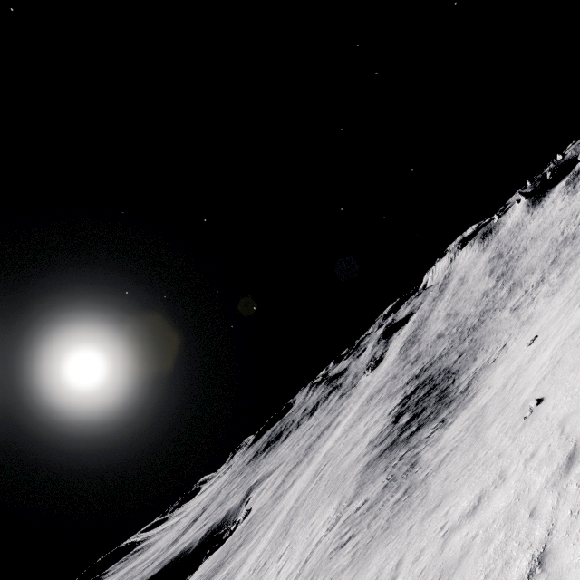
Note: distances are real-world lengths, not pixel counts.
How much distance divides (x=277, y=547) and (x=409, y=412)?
18.4 metres

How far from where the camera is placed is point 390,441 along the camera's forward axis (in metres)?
24.6

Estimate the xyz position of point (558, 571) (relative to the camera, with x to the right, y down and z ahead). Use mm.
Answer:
(3844, 4025, 4148)

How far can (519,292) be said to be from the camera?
39312mm

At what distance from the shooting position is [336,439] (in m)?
53.8

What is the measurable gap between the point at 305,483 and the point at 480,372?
1219 inches

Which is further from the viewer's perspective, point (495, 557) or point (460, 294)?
point (460, 294)

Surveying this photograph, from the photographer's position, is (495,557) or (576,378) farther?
(576,378)

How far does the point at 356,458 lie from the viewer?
2808 cm

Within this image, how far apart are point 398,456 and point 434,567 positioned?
14502 mm

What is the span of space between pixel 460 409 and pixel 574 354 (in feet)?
37.6

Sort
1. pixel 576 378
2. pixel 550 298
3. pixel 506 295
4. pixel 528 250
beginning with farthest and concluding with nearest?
pixel 528 250, pixel 506 295, pixel 550 298, pixel 576 378

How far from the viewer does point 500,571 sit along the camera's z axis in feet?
17.0

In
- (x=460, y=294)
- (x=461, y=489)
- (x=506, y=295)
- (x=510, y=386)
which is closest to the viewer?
(x=461, y=489)

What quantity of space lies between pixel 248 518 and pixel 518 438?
8492 centimetres

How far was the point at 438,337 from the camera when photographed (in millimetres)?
59312

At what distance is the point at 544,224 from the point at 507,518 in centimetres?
6801

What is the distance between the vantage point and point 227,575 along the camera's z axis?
45.4m

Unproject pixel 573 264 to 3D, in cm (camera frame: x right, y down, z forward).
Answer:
(2704, -247, 2769)

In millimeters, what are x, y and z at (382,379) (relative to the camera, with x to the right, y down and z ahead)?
(22962, 22066, 71688)

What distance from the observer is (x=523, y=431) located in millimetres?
9047

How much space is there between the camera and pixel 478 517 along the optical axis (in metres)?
7.27

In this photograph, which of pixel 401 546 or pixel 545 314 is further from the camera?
pixel 545 314
